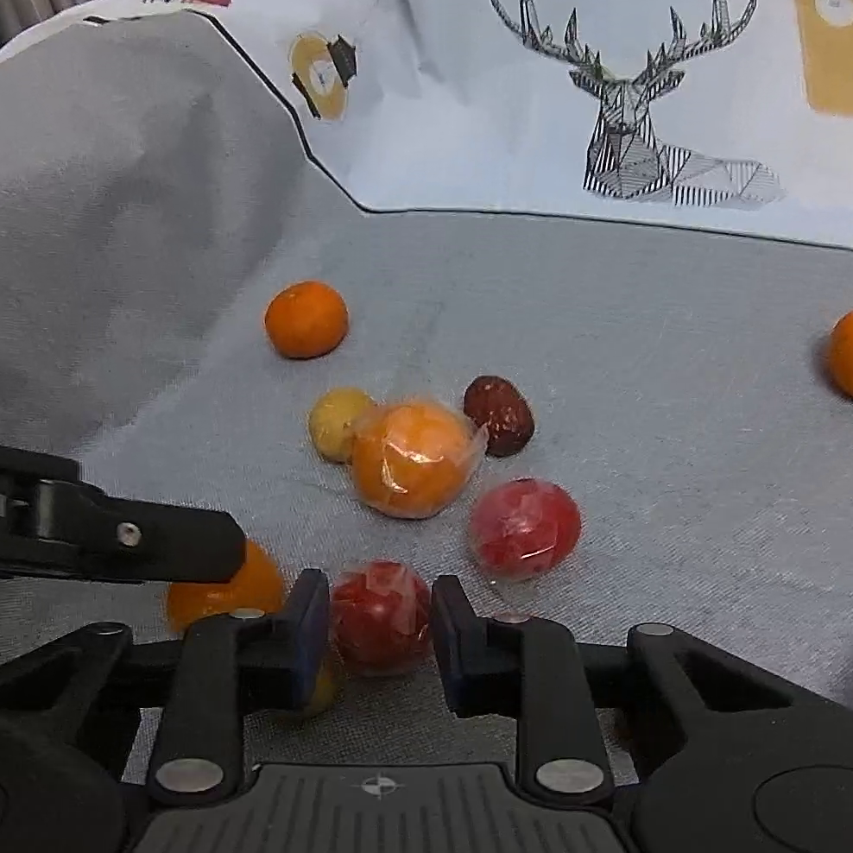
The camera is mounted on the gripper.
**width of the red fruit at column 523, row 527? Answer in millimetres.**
34 mm

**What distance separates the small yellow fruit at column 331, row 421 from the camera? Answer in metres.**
0.232 m

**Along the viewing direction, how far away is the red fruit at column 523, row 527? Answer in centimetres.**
18.1 cm

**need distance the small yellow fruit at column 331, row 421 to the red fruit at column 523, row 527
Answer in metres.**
0.084 m

